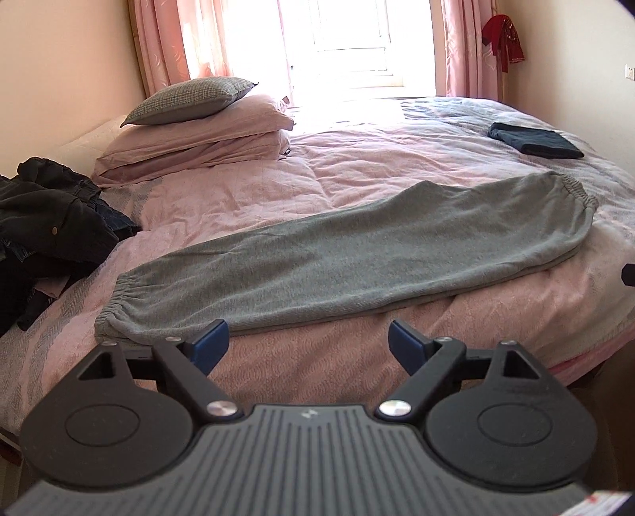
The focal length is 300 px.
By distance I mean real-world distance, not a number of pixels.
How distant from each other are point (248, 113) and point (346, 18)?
87.55 inches

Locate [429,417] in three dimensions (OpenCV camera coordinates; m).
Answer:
(0.027, 0.037, 0.055)

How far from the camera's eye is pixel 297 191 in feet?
2.153

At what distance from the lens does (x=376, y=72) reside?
2.517 meters

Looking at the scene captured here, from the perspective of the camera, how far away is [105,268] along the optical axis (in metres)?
0.468

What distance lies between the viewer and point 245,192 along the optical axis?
0.683m

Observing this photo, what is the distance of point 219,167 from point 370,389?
2.593 feet

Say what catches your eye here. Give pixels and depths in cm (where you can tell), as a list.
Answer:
- pink bed [318,365]: 28.3 cm
- bright window [357,40]

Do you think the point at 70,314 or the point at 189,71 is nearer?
the point at 70,314

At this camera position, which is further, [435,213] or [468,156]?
[468,156]

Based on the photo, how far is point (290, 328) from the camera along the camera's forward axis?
1.004 ft

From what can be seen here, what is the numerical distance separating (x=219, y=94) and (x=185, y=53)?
1242 mm

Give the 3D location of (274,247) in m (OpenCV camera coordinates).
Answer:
(-0.051, -0.007, 0.424)

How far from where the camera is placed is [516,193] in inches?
17.48

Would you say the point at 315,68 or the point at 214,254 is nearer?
the point at 214,254

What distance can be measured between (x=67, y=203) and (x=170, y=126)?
1.954 feet

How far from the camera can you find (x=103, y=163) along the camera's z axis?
849 mm

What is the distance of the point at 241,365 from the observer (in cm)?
28.3
